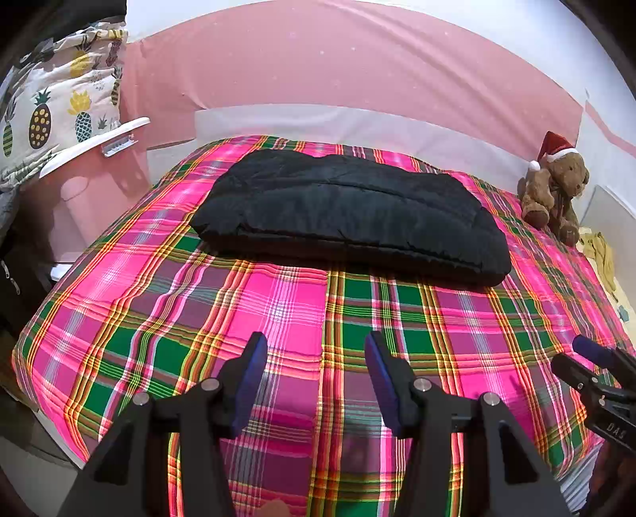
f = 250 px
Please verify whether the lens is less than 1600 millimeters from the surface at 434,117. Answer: Yes
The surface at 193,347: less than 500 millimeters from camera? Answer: Yes
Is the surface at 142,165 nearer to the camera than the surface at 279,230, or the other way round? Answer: surface at 279,230
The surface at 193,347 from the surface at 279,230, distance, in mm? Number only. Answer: 168
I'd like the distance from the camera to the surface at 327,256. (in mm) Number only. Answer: 319
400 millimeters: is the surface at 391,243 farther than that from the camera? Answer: No
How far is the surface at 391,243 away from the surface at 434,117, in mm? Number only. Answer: 728
